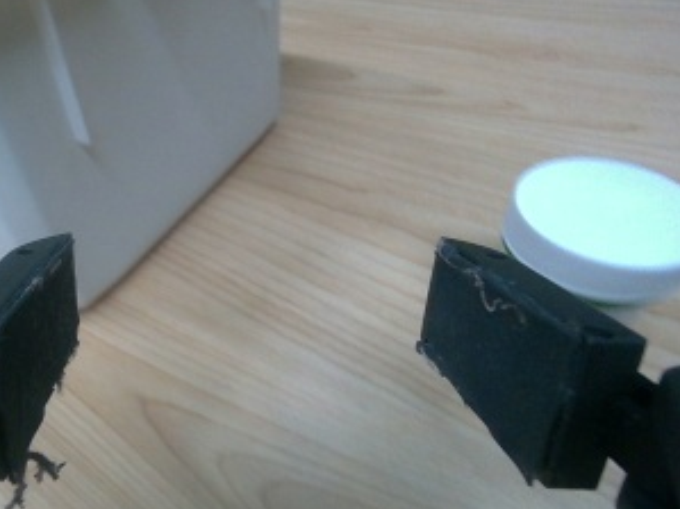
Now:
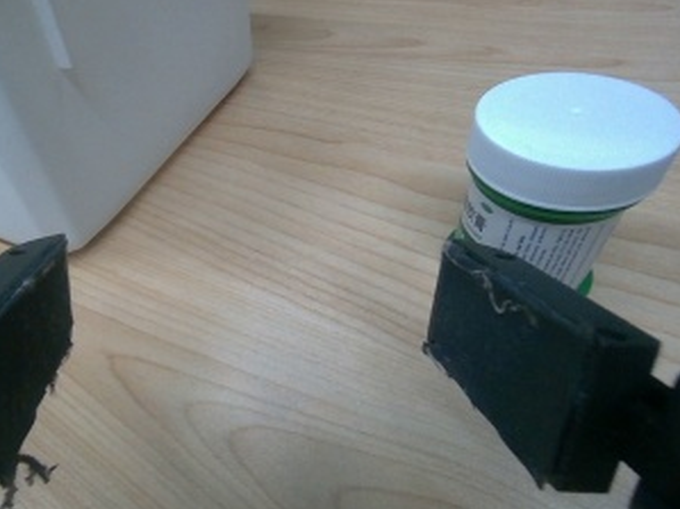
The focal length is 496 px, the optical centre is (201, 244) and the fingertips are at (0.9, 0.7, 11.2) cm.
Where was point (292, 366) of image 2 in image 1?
[322, 422]
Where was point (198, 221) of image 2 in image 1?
[227, 264]
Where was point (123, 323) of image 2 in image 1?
[156, 367]
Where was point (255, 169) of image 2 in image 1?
[283, 214]
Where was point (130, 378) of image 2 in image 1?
[161, 422]
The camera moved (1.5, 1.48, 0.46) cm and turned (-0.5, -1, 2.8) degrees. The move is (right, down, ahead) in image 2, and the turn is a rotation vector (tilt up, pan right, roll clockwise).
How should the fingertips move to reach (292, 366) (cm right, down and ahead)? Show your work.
Match in image 1: (322, 422)
Lens distortion: small
Without the rotation = (322, 422) rotated by (0.5, 1, -2.8) degrees = (339, 412)
Disparity in x = 339 - 292 = 47 px
Pixels from centre = 339 - 201 = 138 px
Depth = (focal length * move right - pixels from centre * move ahead) / disparity = (496 * 1.5 - 138 * 0.46) / 47 = (744 - 63.48) / 47 = 680.52 / 47 = 14.5 cm
Right of the camera = (x - centre x) * depth / focal length = (292 - 201) * 14.5 / 496 = 2.7 cm
Down from the camera = (y - centre y) * depth / focal length = (366 - 244) * 14.5 / 496 = 3.6 cm
Offset = (right, down, depth) - fingertips = (2.7, 3.6, 14.5) - (0.9, 0.7, 11.2) = (1.8, 2.9, 3.3) cm
Would the fingertips close on that exact spot? no
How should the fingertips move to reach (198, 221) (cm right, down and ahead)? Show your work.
Match in image 1: (227, 264)
Lens distortion: small
Without the rotation = (227, 264) rotated by (0.5, 1, -2.8) degrees = (237, 258)
Disparity in x = 237 - 198 = 39 px
Pixels from centre = 237 - 201 = 36 px
Depth = (focal length * move right - pixels from centre * move ahead) / disparity = (496 * 1.5 - 36 * 0.46) / 39 = (744 - 16.56) / 39 = 727.44 / 39 = 18.7 cm
Right of the camera = (x - centre x) * depth / focal length = (198 - 201) * 18.7 / 496 = -0.1 cm
Down from the camera = (y - centre y) * depth / focal length = (221 - 244) * 18.7 / 496 = -0.9 cm
Offset = (right, down, depth) - fingertips = (-0.1, -0.9, 18.7) - (0.9, 0.7, 11.2) = (-1.0, -1.6, 7.5) cm
Would the fingertips close on that exact spot? no
